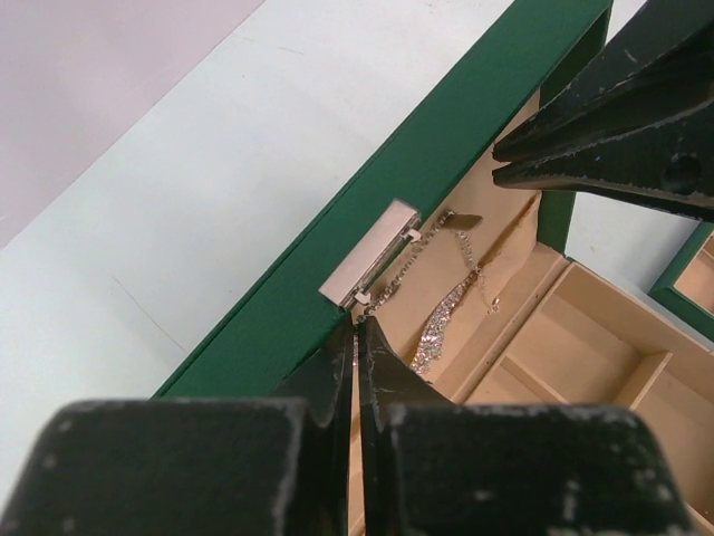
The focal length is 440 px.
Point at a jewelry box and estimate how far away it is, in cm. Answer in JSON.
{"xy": [368, 211], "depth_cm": 12.5}
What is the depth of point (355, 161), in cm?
36.8
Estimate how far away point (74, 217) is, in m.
0.370
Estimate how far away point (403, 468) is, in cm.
3.2
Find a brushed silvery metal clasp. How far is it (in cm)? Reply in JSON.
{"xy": [368, 255], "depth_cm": 11.6}
